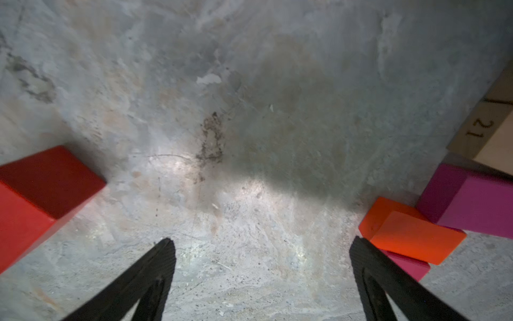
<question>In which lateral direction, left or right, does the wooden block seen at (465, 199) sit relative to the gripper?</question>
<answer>Right!</answer>
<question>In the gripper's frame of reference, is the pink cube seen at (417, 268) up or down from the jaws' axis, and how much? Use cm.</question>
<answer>It's 2.1 cm down.</answer>
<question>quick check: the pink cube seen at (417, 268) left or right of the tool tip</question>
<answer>Should be right.</answer>
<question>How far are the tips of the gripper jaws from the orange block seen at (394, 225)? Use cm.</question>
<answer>7.8 cm away.</answer>
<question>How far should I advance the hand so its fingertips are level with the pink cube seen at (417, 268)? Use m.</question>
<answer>Approximately 0.012 m.</answer>
